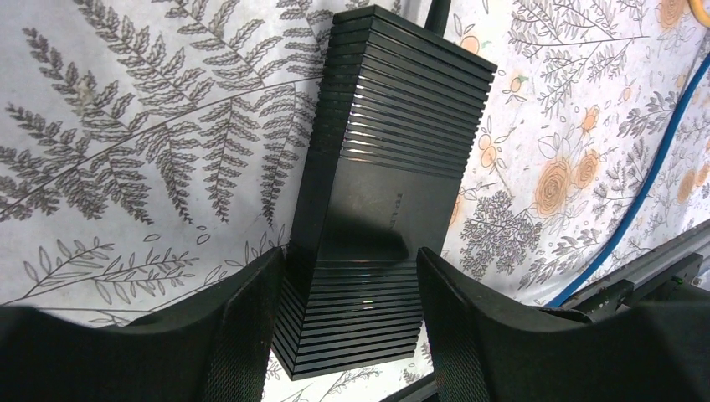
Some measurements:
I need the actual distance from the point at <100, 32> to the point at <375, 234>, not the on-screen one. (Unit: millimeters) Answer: approx. 108 mm
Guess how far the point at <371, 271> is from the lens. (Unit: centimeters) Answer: approx. 14.4 cm
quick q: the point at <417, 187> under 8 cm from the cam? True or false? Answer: false
